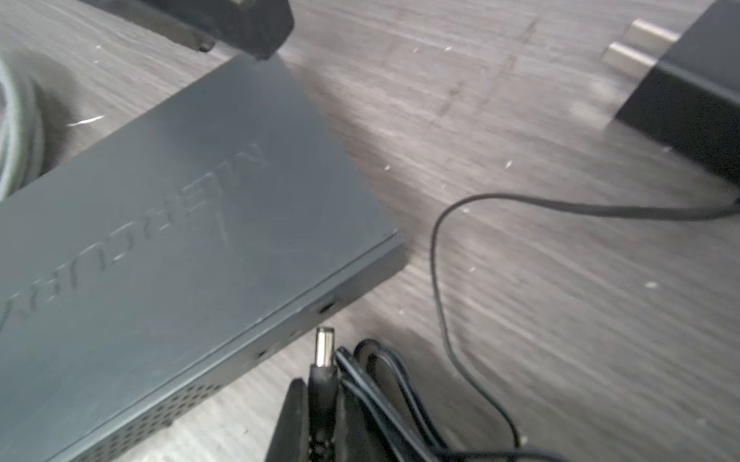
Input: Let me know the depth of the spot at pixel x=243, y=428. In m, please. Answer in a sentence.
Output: Seen from the camera, the spot at pixel x=243, y=428 lies at a depth of 0.105 m.
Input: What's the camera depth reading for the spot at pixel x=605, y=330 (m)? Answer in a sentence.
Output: Seen from the camera, the spot at pixel x=605, y=330 lies at a depth of 0.106 m.
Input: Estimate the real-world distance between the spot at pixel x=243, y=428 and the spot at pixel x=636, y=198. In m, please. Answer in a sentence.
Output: The straight-line distance between the spot at pixel x=243, y=428 and the spot at pixel x=636, y=198 is 0.147 m.
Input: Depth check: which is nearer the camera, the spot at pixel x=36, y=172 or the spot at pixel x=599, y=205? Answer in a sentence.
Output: Of the spot at pixel x=36, y=172 and the spot at pixel x=599, y=205, the one in front from the camera's view is the spot at pixel x=599, y=205.
